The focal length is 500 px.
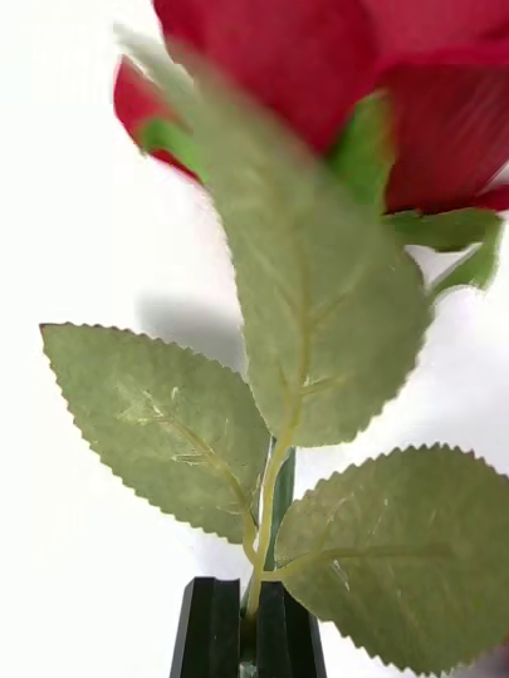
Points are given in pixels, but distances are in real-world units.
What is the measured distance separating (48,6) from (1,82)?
0.025 m

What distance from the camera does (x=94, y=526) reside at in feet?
0.451

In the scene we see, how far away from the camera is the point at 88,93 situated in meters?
0.137

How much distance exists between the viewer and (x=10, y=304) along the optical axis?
137 mm

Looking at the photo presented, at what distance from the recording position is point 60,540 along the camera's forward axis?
0.137 meters

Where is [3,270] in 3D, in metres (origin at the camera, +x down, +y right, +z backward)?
(-0.019, -0.070, -0.137)

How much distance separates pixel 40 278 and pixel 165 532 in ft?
0.262

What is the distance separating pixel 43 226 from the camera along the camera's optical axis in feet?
0.449

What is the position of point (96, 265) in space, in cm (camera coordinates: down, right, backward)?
(-2.1, -4.4, -13.7)

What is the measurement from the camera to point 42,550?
0.450 ft

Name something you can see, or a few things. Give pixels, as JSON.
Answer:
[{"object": "rose stem", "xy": [280, 496]}]

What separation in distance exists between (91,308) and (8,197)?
1.52 inches

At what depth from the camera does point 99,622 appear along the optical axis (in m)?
0.138

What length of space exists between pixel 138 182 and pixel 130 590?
0.115 m

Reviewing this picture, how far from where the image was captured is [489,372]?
0.140m
